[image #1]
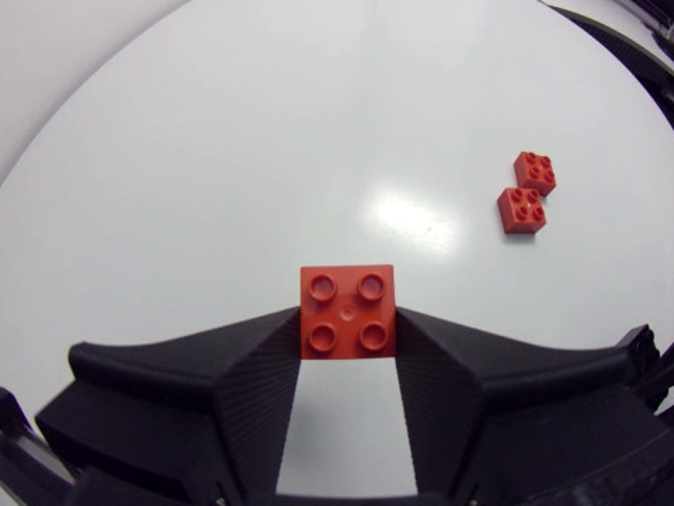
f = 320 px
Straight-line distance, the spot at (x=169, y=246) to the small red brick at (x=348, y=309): 18.1 cm.
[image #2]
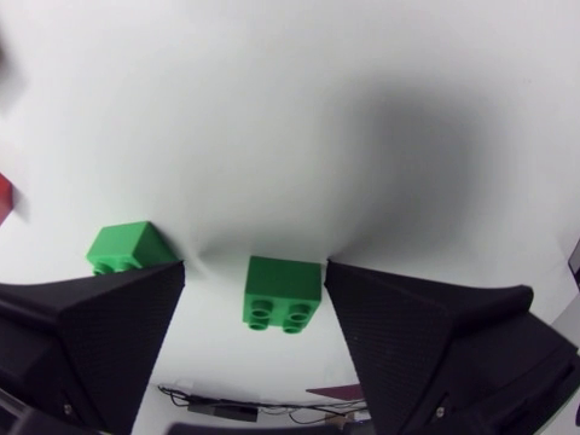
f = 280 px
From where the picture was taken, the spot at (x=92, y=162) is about 8.1 cm away.
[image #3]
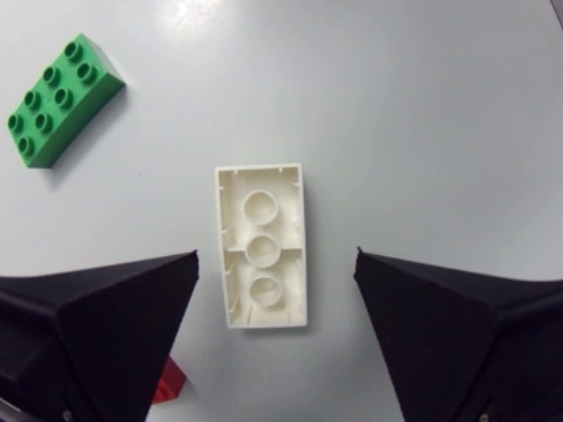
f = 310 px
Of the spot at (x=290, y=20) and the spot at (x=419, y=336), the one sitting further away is the spot at (x=290, y=20).
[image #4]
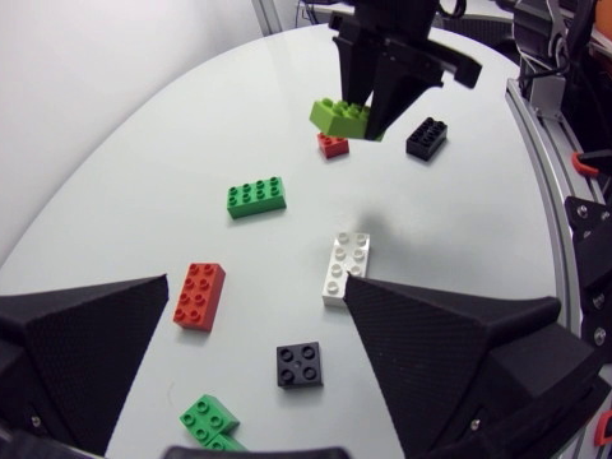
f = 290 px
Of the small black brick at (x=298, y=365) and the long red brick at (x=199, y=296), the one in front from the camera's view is the small black brick.
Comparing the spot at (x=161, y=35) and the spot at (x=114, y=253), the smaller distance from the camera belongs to the spot at (x=114, y=253).
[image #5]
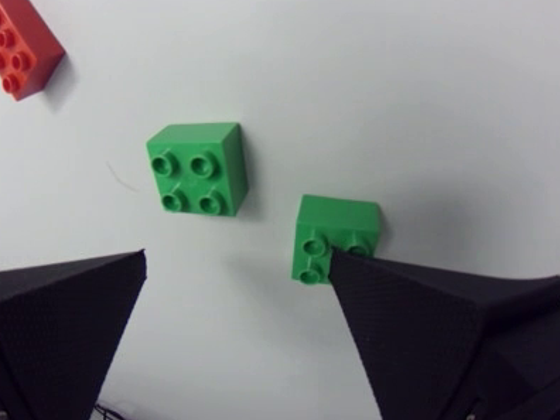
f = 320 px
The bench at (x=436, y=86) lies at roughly 9.7 cm from the camera.
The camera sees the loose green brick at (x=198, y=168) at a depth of 11.0 cm.
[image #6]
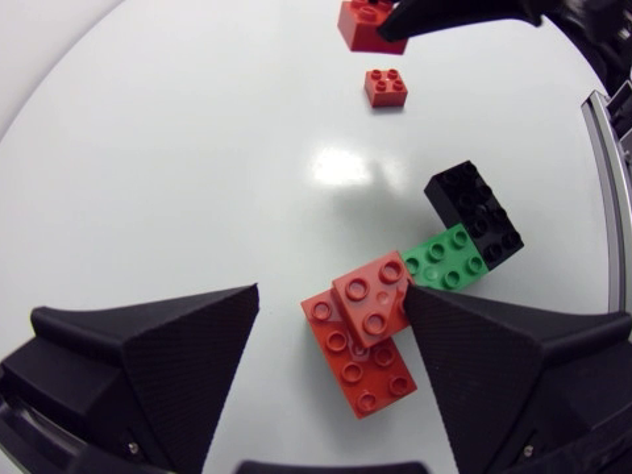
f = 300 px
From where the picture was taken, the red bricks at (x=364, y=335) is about 11.6 cm away.
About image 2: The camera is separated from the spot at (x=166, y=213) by 9.9 cm.
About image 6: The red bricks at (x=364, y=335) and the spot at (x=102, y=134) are 32.0 cm apart.
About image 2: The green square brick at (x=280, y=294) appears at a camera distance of 10.6 cm.
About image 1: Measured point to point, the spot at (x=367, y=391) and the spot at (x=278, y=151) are 19.6 cm apart.
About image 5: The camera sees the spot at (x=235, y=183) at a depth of 11.9 cm.
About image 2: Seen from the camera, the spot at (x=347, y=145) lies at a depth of 7.8 cm.
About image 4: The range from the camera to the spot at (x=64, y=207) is 42.9 cm.
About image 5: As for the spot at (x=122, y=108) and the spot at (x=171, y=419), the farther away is the spot at (x=171, y=419).
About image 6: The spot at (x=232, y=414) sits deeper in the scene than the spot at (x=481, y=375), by 10.6 cm.
